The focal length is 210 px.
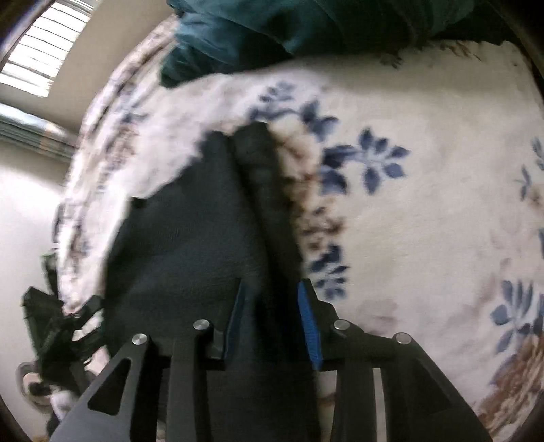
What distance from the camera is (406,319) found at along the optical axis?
13.1 centimetres

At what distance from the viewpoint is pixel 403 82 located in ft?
0.50

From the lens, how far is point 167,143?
0.29m

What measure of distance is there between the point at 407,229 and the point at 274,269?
0.11 meters

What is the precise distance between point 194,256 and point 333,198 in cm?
14.4

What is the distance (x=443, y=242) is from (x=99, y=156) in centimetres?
75.4

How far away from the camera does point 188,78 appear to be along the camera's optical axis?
29.6cm

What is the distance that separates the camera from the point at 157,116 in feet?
1.06

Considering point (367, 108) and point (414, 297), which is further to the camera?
point (367, 108)

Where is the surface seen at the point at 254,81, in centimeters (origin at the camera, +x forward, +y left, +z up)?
(23.0, 2.1, 19.8)

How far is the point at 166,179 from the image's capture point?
0.27 metres

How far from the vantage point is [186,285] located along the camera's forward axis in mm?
197

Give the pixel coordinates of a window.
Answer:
(44, 54)

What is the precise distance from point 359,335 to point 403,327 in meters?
0.10

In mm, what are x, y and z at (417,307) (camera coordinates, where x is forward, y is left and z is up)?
(129, -117, -62)

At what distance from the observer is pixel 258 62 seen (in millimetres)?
220

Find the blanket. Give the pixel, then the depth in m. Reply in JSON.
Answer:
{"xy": [424, 203], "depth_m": 0.138}

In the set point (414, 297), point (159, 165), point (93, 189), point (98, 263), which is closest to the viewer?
point (414, 297)

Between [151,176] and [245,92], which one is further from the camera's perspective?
[151,176]
